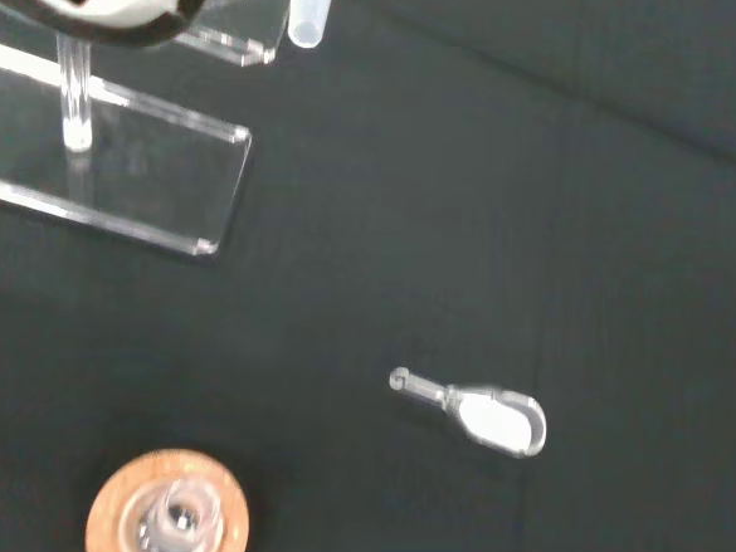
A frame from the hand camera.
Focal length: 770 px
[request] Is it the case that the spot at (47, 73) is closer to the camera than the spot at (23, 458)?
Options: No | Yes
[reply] No
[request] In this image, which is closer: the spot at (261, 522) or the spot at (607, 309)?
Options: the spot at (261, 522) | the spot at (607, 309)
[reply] the spot at (261, 522)
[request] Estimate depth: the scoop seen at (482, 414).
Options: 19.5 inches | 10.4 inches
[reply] 19.5 inches
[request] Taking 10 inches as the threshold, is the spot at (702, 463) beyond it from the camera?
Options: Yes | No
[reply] Yes
